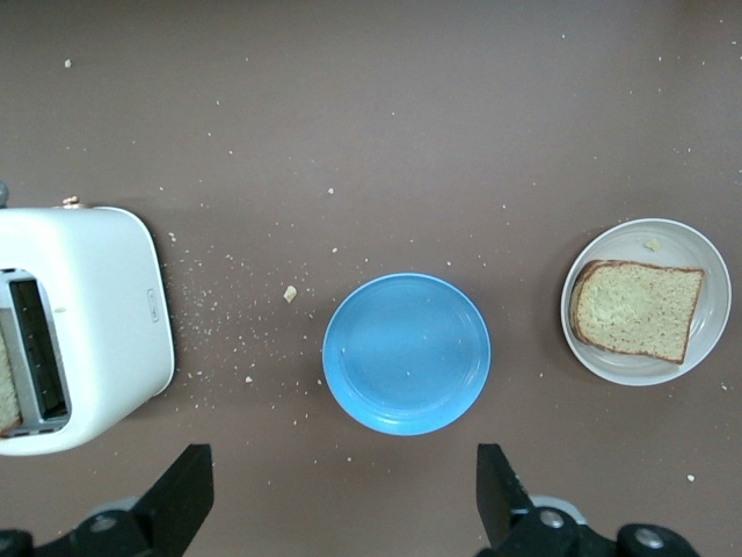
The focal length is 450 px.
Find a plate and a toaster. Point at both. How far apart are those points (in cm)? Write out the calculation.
Plate: pixel (710, 265), depth ≈ 51.9 cm
Toaster: pixel (110, 313), depth ≈ 42.2 cm
Difference across the image ≈ 64.3 cm
Depth difference = 51.9 - 42.2 = 9.7 cm
Straight-line distance = √(difference across the image² + depth difference²) = √(64.3² + 9.7²) = 65.0 cm
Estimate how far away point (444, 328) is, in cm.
53.9
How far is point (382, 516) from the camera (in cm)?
58.4
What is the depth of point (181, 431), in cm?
56.9
